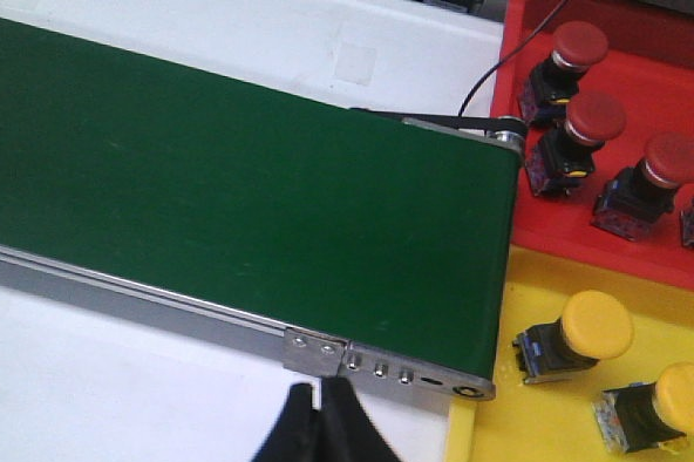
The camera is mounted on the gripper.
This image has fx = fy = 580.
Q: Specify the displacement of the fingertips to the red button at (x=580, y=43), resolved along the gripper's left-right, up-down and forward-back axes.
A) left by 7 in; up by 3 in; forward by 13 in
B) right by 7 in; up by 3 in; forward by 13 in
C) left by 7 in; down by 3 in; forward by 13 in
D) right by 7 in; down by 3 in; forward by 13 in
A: B
